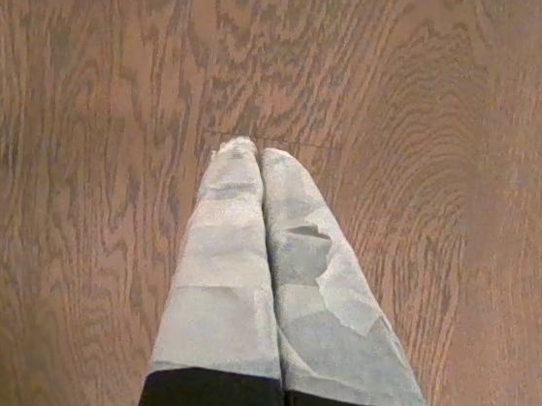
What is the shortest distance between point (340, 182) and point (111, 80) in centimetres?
24.9

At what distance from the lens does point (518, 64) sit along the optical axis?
0.657 meters

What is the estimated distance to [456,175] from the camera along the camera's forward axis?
0.654 m

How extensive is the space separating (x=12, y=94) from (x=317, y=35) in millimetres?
308

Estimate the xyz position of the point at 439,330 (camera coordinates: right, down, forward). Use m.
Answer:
(0.170, 0.131, 0.658)

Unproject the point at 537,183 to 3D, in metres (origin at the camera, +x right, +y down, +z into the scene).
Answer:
(0.270, -0.020, 0.667)

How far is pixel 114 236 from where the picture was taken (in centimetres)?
60.4

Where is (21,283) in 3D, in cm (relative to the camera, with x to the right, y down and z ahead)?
(-24.8, 8.1, 59.3)

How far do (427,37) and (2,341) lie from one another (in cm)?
52.3

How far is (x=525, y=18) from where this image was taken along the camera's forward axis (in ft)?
2.150

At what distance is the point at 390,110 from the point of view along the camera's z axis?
64.0cm

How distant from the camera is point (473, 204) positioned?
25.91 inches

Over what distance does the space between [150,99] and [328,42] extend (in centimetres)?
18.5

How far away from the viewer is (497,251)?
66.4 centimetres

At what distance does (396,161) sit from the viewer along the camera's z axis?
644mm

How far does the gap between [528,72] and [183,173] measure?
14.38 inches

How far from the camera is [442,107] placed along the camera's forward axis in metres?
0.648

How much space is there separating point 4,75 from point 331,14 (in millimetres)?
329
